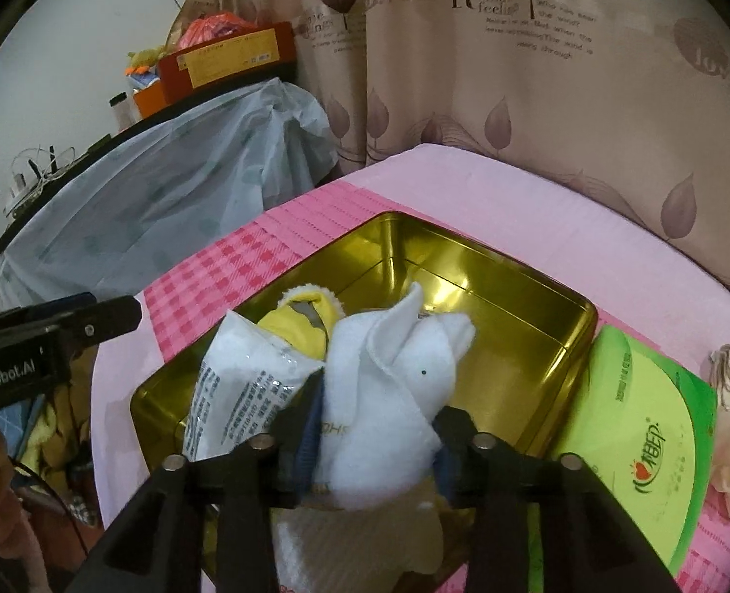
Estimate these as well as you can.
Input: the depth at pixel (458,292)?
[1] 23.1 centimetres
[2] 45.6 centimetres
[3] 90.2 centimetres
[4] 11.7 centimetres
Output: 1
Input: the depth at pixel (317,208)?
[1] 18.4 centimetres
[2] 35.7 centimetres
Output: 2
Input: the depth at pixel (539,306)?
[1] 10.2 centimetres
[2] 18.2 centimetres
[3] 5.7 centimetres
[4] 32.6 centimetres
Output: 2
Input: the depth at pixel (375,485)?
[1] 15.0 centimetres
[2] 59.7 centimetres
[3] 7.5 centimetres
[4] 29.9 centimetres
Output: 3
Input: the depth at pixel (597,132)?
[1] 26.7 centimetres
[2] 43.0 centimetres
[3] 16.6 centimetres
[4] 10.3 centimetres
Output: 1
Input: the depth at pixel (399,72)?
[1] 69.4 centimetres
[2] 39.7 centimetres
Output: 2
